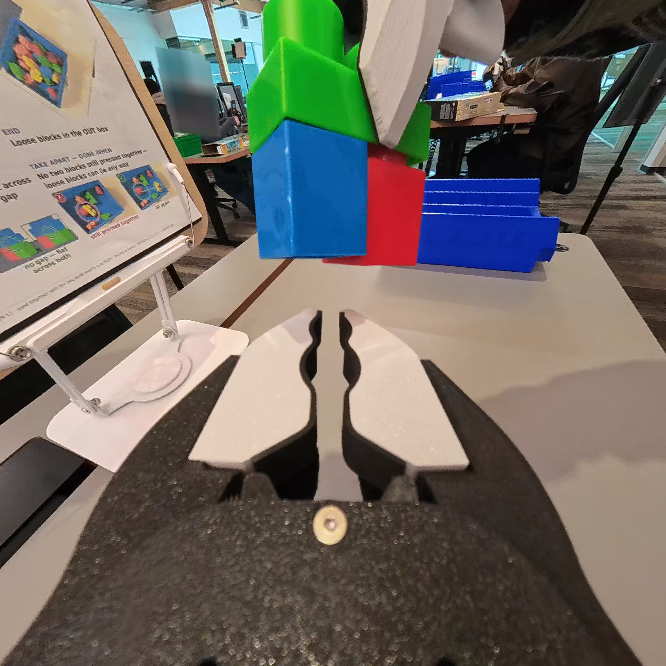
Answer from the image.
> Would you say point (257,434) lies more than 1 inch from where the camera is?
yes
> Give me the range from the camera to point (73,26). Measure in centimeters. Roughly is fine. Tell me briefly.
The camera is separated from point (73,26) by 25 centimeters.
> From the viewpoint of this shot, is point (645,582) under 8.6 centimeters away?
no
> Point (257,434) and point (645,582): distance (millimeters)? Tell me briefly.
distance from point (257,434) to point (645,582) is roughly 309 millimeters
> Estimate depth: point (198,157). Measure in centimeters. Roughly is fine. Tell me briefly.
The range from the camera to point (198,157) is 204 centimeters.
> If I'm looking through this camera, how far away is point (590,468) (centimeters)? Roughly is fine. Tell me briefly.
Looking through the camera, point (590,468) is about 25 centimeters away.
